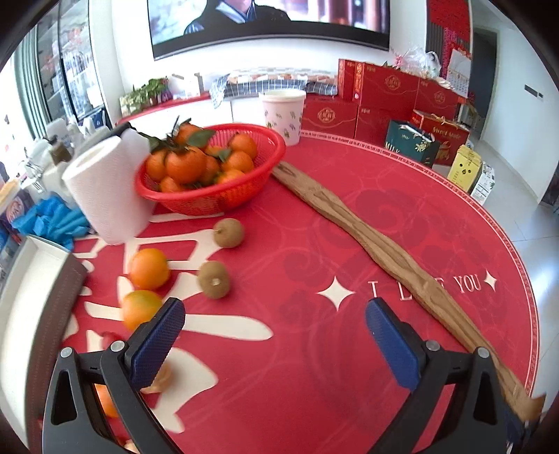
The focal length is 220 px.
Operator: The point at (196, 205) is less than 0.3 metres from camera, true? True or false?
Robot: True.
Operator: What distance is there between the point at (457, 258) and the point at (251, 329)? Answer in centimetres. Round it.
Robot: 21
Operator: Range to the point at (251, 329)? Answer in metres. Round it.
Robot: 0.14
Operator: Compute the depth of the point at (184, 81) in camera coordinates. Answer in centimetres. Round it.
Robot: 118
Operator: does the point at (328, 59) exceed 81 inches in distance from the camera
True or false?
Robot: False.
